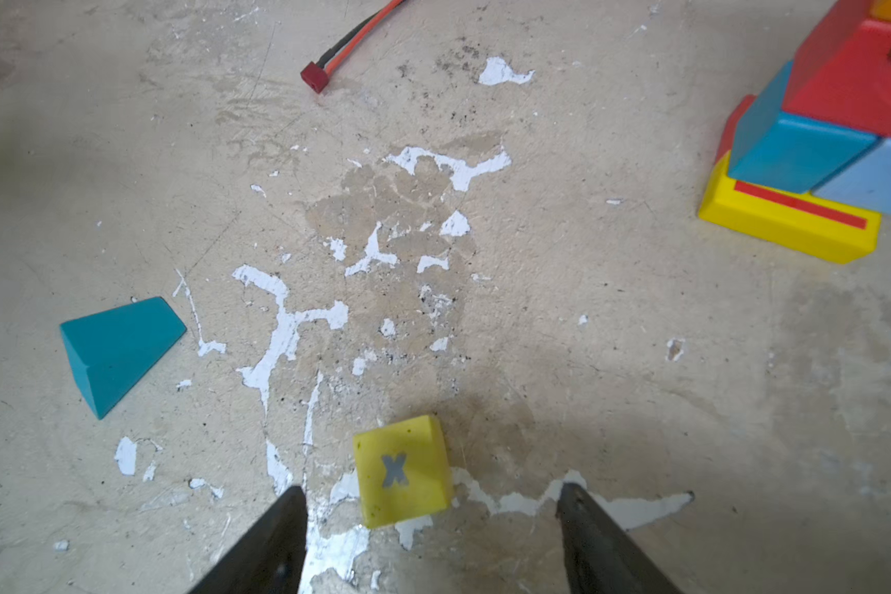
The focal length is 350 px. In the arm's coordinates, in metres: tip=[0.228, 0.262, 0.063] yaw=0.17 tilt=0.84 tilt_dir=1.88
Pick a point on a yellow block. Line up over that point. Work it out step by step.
Yellow block: at (399, 454)
Where the gripper would land: (439, 493)
Gap right in the picture ≈ -0.014 m
Gap up in the picture ≈ 0.012 m
Picture right, in the arm's axes = (cos(yaw), sin(yaw)) = (cos(0.17), sin(0.17)) = (0.986, 0.169)
Picture up, in the arm's axes = (-sin(yaw), cos(yaw)) = (-0.169, 0.986)
Move = gap right × picture right + gap up × picture up = -0.014 × (0.986, 0.169) + 0.012 × (-0.169, 0.986) = (-0.016, 0.009) m
New position = tip + move = (0.228, 0.262) + (-0.016, 0.009) = (0.212, 0.271) m
Length of the move = √((-0.016)² + 0.009²) = 0.018 m
Lined up already (within 0.02 m)? 0.018 < 0.02, so yes
